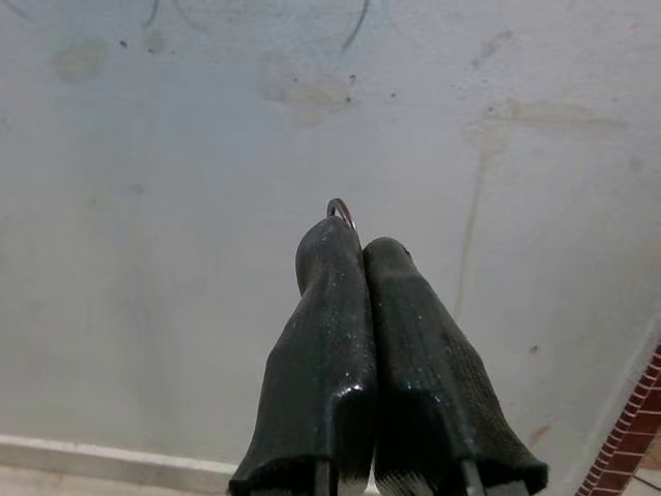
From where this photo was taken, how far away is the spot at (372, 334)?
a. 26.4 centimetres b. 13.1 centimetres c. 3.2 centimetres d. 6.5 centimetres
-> d
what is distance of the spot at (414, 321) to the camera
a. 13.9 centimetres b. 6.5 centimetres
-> b
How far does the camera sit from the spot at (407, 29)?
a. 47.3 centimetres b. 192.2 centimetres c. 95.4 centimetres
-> a
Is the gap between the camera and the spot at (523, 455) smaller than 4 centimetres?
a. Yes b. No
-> b
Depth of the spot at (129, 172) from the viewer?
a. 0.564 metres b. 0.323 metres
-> a
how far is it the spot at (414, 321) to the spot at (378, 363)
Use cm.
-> 0.8 centimetres
